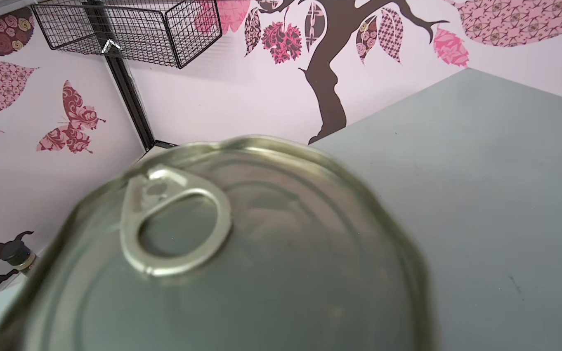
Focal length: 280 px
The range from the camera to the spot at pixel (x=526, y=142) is 23.3cm.
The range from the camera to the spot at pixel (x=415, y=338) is 14.2cm.
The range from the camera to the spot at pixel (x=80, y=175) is 70.0cm.
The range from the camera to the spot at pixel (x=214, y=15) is 55.1cm.
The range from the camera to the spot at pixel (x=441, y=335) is 14.3cm.
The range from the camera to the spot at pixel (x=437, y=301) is 15.5cm.
